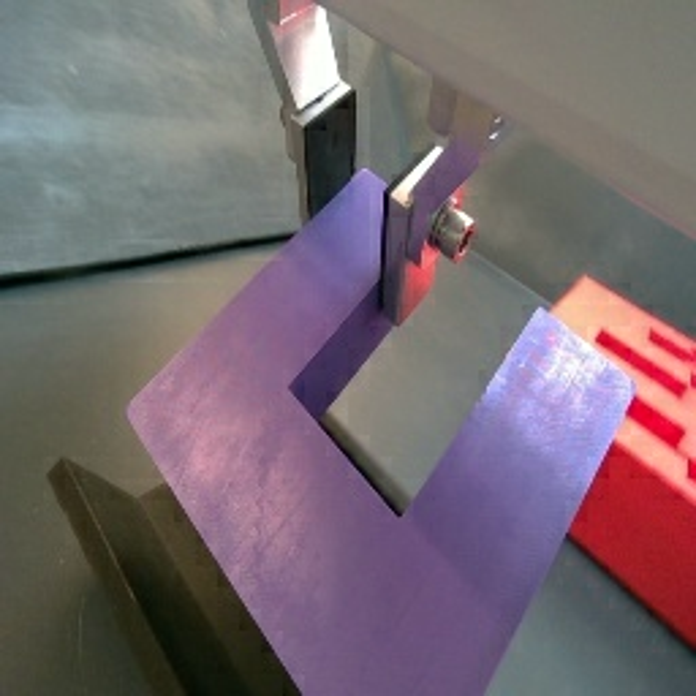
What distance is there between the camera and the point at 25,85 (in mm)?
262

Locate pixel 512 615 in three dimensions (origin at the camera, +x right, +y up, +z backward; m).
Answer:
(0.037, -0.043, -0.090)

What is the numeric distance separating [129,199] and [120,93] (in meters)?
0.062

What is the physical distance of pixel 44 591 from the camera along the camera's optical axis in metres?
0.145

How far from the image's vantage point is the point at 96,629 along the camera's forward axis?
5.58 inches

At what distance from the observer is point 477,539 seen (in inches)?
3.81

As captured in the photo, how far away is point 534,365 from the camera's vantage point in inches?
4.53

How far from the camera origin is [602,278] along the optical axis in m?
0.472

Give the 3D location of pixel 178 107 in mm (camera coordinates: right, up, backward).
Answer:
(-130, 144, -337)

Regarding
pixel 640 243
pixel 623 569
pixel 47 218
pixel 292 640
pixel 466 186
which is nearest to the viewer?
pixel 292 640

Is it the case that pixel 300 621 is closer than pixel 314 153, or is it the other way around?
pixel 300 621

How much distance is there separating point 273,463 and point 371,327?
51 millimetres

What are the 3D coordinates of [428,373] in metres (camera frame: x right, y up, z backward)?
(0.065, -0.015, -0.316)

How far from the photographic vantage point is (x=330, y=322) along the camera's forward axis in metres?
0.124

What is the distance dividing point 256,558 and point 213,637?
0.063 meters

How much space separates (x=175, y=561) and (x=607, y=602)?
21.0cm

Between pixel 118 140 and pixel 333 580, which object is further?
pixel 118 140

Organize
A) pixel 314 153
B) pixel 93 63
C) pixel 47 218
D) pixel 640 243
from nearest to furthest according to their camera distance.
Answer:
1. pixel 314 153
2. pixel 47 218
3. pixel 93 63
4. pixel 640 243

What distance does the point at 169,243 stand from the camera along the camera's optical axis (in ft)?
1.021

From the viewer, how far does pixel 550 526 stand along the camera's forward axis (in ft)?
0.320

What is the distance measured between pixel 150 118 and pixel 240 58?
0.118m

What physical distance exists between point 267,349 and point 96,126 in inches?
9.86

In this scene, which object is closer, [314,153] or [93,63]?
[314,153]
